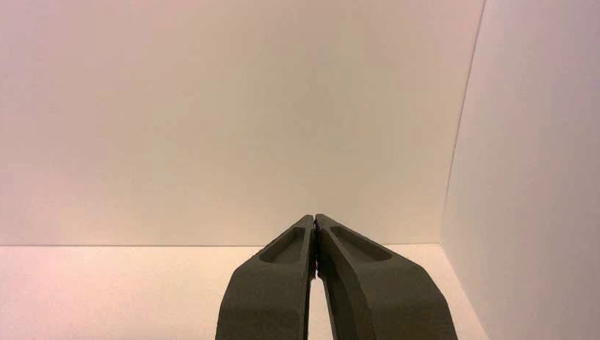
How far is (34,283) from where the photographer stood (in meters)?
0.59

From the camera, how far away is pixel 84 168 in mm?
612

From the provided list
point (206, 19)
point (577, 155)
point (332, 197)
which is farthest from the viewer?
point (332, 197)

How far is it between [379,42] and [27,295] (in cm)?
77.9

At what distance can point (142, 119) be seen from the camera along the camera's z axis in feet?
1.87

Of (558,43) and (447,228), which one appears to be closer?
(558,43)

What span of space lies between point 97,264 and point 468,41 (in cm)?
82.4

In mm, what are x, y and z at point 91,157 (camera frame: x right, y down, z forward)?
(-411, -24, 603)

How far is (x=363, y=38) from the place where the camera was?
514mm

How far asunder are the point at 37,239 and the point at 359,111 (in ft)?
2.50

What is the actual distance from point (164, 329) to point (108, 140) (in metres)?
0.36

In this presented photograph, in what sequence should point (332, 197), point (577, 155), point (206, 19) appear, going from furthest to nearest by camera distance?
point (332, 197) → point (206, 19) → point (577, 155)

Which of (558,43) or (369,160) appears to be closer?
(558,43)

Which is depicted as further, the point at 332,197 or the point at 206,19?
the point at 332,197

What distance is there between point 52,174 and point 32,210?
0.12 metres

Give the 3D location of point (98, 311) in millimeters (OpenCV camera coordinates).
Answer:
(-349, 245, 527)

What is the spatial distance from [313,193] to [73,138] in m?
0.48

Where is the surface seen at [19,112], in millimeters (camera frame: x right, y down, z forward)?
(-522, -107, 568)

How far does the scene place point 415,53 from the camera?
0.53 metres

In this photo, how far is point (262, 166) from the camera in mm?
606

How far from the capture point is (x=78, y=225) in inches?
26.39

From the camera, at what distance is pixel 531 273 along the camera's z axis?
1.369ft

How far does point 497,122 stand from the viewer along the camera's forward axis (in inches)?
18.88
